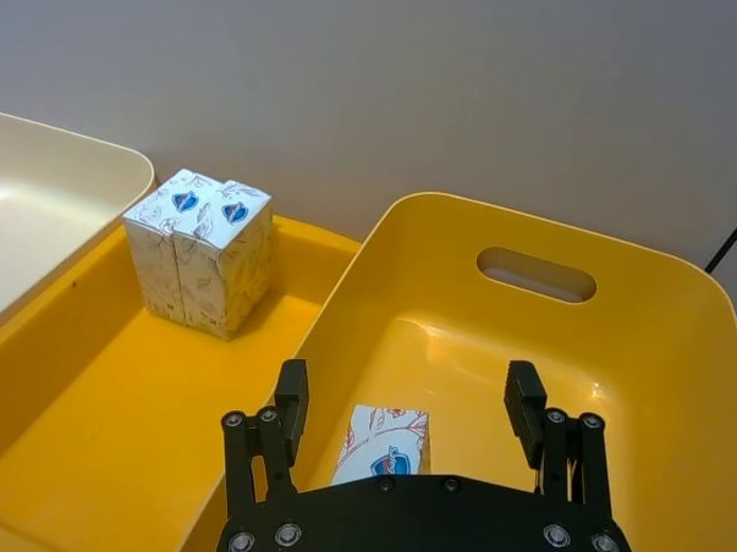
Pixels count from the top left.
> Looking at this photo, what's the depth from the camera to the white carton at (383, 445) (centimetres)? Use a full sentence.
The z-distance from the camera to the white carton at (383, 445) is 20.6 centimeters.
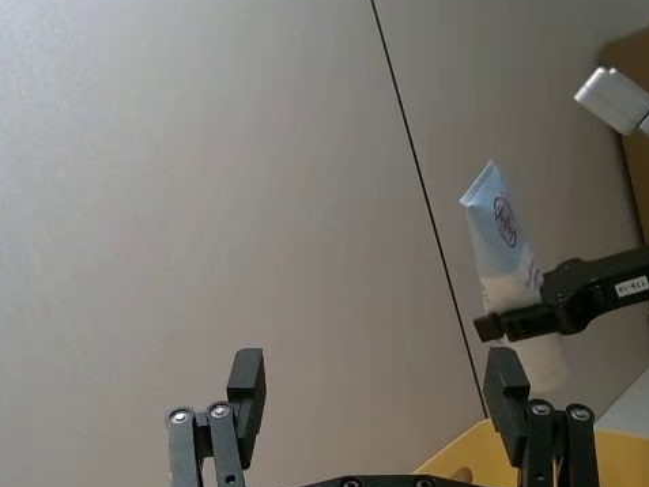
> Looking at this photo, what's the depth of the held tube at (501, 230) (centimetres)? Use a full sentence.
The z-distance from the camera to the held tube at (501, 230) is 36.5 centimeters.
